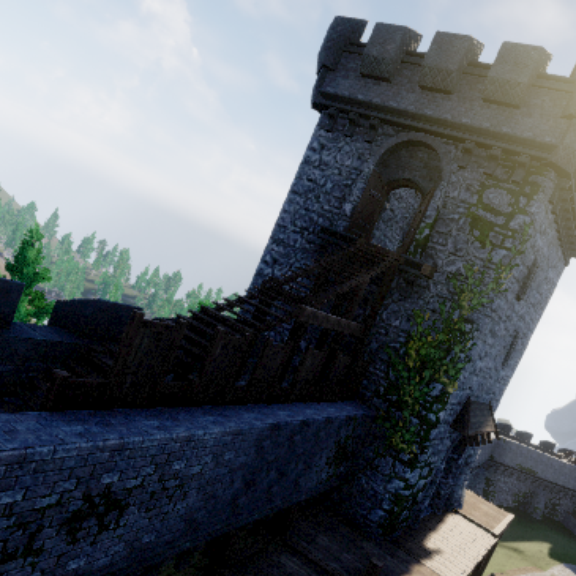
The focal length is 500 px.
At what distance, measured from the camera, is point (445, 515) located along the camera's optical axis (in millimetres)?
21714

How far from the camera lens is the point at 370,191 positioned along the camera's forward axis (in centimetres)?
1974

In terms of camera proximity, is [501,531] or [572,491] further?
[572,491]

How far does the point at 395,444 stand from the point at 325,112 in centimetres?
1354

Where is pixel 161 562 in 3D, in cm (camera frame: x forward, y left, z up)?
(998, 253, -559)

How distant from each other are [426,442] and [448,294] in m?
5.23

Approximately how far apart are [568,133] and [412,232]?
5777 mm

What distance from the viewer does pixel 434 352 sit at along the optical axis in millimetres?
16776

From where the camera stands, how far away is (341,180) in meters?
20.6

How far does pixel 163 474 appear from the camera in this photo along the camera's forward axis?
8.71m

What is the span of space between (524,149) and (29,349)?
49.8 ft

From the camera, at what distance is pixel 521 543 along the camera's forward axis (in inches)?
1594

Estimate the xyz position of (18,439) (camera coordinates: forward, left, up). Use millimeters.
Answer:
(6555, 3284, -1918)

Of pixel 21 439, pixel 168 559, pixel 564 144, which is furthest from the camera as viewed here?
pixel 564 144

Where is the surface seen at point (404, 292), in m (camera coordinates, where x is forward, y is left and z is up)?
(17.88, -4.27, -0.21)

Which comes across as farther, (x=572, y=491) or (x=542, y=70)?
(x=572, y=491)

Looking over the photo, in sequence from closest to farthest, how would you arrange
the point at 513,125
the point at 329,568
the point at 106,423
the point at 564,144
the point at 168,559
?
1. the point at 106,423
2. the point at 168,559
3. the point at 329,568
4. the point at 564,144
5. the point at 513,125

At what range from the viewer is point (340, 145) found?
21041mm

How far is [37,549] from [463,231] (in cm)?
1515

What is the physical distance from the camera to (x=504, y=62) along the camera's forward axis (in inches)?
666

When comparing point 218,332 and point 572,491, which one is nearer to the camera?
point 218,332

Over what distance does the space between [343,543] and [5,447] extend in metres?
12.0

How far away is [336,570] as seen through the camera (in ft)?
43.9
